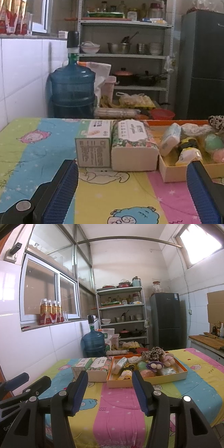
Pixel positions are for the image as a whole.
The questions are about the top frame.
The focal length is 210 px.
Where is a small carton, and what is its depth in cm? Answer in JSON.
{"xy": [93, 146], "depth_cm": 37.9}
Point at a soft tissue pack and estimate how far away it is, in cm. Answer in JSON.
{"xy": [133, 148], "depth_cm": 37.2}
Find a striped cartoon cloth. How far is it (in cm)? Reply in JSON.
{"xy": [125, 219], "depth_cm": 27.2}
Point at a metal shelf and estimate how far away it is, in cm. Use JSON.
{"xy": [128, 46], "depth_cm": 227.7}
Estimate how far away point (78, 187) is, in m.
0.332
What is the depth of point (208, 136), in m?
0.444
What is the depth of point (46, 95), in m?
1.083
